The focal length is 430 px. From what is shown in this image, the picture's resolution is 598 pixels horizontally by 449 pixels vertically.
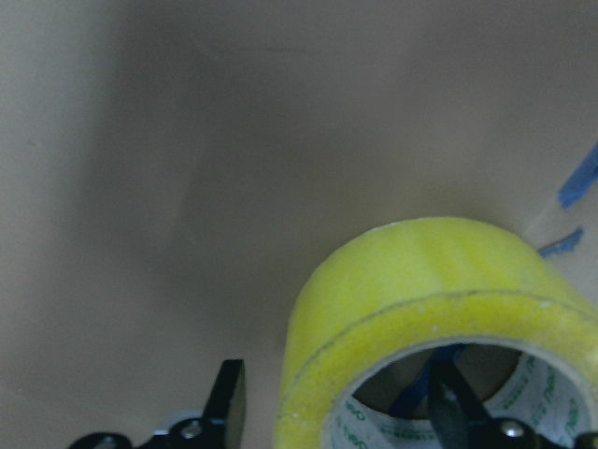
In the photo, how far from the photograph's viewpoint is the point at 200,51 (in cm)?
12.7

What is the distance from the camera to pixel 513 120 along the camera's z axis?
13.2 cm

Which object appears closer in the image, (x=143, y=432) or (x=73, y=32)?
(x=73, y=32)

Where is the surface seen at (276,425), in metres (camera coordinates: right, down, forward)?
(-0.007, 0.051, 0.110)

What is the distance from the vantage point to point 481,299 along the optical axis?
109 millimetres

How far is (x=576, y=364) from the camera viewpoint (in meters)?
0.114

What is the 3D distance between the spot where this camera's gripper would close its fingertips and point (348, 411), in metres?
0.014

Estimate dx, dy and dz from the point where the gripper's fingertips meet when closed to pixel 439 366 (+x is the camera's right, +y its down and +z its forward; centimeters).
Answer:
(3.4, -1.1, -1.7)

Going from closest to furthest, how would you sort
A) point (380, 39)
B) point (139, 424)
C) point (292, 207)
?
1. point (380, 39)
2. point (292, 207)
3. point (139, 424)

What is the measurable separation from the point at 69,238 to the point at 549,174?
0.163 m

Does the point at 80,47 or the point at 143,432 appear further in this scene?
the point at 143,432

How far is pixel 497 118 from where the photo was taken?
0.433 feet

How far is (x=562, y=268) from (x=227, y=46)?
0.134 metres

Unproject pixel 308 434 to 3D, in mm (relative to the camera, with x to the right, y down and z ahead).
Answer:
(2, 60, 124)

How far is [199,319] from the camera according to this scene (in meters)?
0.163

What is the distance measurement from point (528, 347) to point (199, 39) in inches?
4.89

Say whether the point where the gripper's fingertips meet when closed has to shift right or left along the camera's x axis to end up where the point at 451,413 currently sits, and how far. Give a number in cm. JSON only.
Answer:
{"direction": "right", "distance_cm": 3.0}

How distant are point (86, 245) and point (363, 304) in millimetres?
100

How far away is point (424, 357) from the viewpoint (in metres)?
0.165

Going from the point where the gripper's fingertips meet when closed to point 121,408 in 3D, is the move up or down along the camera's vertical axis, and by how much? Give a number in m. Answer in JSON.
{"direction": "down", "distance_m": 0.019}

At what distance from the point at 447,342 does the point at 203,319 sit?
0.299ft

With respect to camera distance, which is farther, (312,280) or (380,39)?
(312,280)

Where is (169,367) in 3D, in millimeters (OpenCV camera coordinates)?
(-53, 57, 173)

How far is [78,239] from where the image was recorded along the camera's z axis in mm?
152

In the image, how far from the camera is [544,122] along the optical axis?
13.2cm

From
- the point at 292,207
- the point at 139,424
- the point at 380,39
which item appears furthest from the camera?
the point at 139,424
